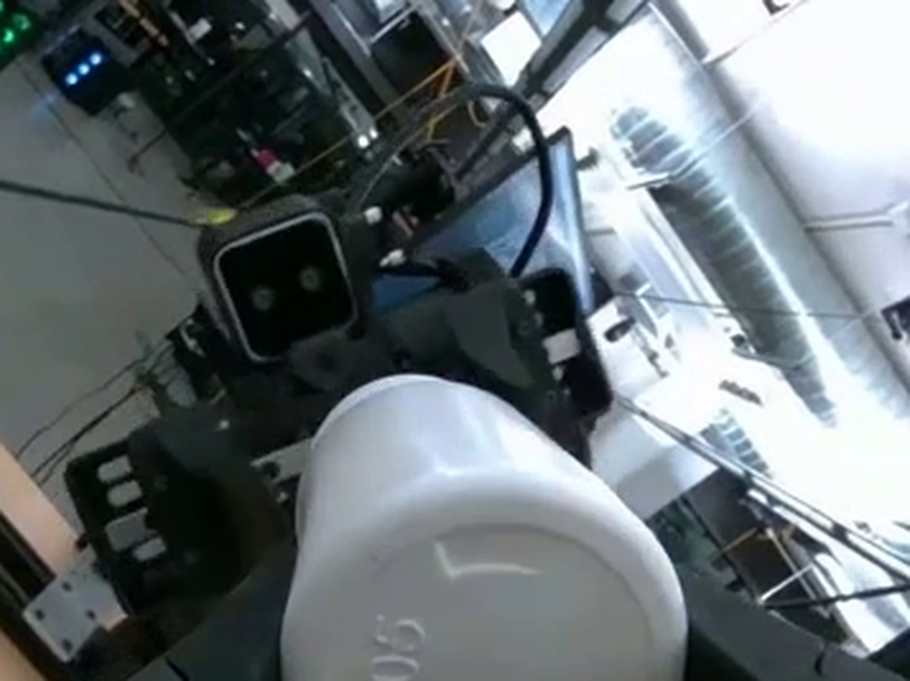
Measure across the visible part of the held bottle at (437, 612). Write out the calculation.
Real size ~ 3.8 cm
Opposite edges: (291, 595), (683, 641)
Size in the image = sqrt((683 - 291)**2 + (641 - 595)**2) = 395 px
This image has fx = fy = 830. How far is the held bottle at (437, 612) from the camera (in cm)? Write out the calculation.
Depth = focal length * real size / size in the image = 830 * 3.8 / 395 = 8.0 cm
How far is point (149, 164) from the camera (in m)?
5.199
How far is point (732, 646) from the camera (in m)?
0.075
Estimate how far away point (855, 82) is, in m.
3.372
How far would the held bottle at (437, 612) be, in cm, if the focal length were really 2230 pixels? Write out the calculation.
Depth = focal length * real size / size in the image = 2230 * 3.8 / 395 = 21.5 cm
